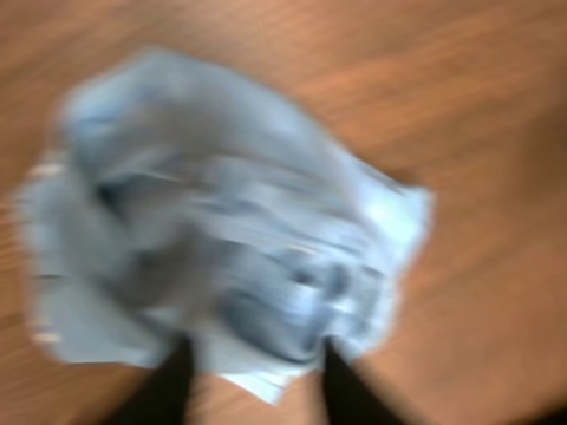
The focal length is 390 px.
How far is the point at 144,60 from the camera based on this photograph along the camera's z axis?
22.0 cm

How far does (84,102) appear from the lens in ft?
0.722

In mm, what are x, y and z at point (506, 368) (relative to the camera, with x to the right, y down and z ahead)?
(203, 144, 362)

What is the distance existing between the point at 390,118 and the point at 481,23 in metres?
0.083

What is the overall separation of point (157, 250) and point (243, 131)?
0.306 feet

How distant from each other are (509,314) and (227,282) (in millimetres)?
254

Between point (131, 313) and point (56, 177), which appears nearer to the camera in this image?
point (56, 177)

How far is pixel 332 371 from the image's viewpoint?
0.085 meters

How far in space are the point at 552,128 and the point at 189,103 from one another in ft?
0.855

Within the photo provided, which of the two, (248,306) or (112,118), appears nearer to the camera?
(112,118)

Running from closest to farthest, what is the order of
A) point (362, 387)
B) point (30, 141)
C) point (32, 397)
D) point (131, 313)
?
point (362, 387) < point (30, 141) < point (131, 313) < point (32, 397)

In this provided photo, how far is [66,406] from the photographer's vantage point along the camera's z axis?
0.923 ft

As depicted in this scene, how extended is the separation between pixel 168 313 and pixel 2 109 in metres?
0.159

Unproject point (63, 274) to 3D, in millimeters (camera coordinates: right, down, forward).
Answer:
(-142, 40, 237)

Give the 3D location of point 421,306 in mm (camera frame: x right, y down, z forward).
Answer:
(111, 77, 319)

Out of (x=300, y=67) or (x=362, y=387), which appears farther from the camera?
(x=300, y=67)

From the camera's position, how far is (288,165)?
9.73 inches

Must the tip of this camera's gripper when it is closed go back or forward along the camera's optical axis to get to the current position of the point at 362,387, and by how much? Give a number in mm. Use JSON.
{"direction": "back", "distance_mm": 28}

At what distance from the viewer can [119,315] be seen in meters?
0.246

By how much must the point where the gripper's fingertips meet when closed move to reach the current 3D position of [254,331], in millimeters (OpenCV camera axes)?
(-13, 47, 166)

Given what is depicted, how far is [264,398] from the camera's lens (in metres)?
0.315

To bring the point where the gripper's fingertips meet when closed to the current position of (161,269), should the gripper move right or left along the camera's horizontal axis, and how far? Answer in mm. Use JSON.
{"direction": "left", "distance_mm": 72}

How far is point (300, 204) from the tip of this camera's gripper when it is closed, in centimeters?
16.0

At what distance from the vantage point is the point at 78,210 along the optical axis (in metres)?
0.227

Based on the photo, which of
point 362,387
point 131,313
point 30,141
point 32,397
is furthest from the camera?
point 32,397

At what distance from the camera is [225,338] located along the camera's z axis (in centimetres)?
25.8

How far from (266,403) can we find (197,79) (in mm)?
259
